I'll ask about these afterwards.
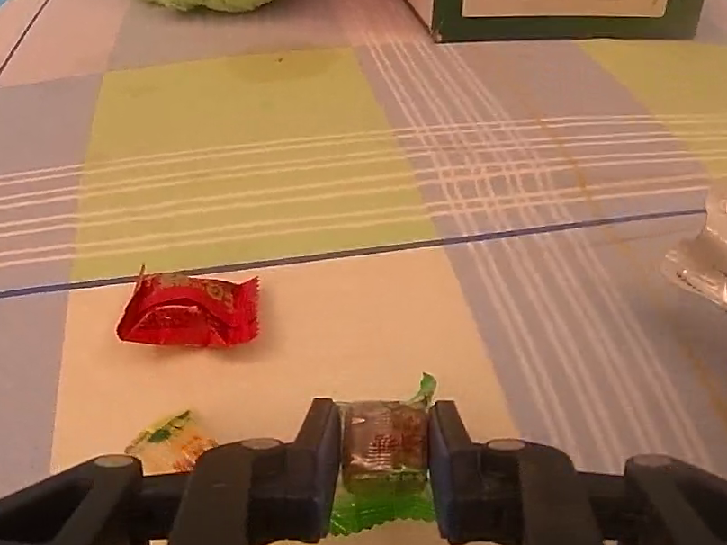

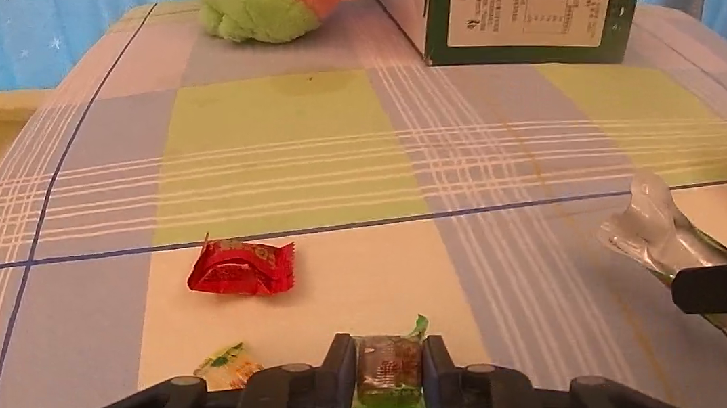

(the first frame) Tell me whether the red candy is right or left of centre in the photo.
left

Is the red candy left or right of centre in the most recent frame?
left

